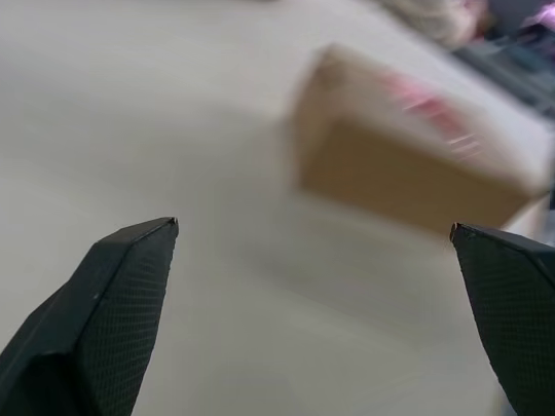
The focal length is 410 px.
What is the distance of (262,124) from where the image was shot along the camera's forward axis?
0.228m

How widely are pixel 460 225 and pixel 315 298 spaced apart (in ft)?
0.218

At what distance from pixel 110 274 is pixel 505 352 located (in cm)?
7.8

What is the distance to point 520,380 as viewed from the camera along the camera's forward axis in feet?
0.246

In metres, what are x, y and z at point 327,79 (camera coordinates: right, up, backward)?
(0.027, 0.070, -0.221)

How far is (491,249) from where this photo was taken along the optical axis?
0.280 feet

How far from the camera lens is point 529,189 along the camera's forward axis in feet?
0.711

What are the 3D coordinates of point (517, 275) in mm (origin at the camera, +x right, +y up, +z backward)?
(45, -13, -75)

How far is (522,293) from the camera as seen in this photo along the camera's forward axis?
0.240 feet

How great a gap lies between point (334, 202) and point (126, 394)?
5.72 inches

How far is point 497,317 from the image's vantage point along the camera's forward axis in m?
0.084

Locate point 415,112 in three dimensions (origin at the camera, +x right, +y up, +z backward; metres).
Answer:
(0.075, 0.052, -0.219)

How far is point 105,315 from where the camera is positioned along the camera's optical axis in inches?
2.53

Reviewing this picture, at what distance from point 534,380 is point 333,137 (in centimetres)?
14.0

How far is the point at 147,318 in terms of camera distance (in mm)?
82

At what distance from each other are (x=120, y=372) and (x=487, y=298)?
0.076m

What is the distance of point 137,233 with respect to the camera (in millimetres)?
83

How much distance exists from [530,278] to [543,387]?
0.018 m
